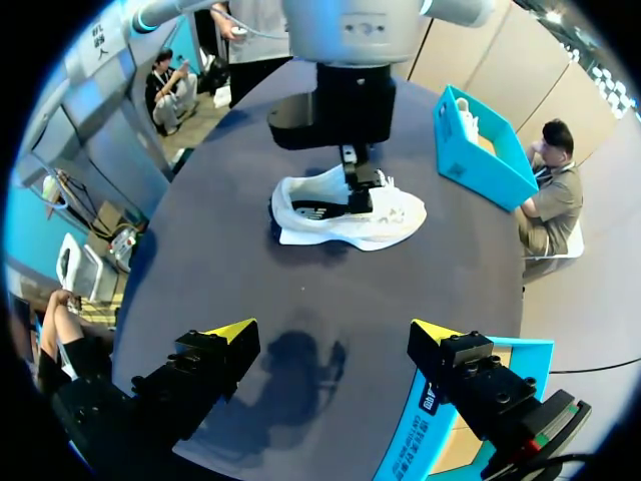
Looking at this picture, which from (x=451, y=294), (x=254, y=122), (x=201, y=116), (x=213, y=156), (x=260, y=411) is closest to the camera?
(x=260, y=411)

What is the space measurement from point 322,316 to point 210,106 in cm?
228.7

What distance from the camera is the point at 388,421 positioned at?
285mm

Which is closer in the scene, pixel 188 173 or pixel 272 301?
pixel 272 301

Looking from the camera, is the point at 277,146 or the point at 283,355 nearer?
the point at 283,355

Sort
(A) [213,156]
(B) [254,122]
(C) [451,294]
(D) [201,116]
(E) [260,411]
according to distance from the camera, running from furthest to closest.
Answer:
(D) [201,116] → (B) [254,122] → (A) [213,156] → (C) [451,294] → (E) [260,411]

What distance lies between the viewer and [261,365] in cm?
30.1

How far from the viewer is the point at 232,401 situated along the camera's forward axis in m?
0.268

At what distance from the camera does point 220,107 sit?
149.4 centimetres

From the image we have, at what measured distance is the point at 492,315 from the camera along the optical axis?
0.379 m

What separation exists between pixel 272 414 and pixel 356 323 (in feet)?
0.752

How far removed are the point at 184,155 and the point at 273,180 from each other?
0.947 meters

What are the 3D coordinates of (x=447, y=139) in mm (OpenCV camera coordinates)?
(307, -292, 465)

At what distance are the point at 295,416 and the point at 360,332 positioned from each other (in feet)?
0.644

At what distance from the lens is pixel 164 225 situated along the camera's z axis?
356 mm

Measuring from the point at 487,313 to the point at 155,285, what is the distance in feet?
2.393

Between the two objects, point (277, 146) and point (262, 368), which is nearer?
point (262, 368)

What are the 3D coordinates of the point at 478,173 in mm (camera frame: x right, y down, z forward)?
(375, -190, 436)

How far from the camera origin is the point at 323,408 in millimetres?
286

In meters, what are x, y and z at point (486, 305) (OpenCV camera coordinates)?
(0.352, 0.136, 0.386)

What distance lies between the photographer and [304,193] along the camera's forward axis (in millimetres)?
354

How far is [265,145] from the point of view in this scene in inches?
17.97

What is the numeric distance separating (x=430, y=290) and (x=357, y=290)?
0.151 meters
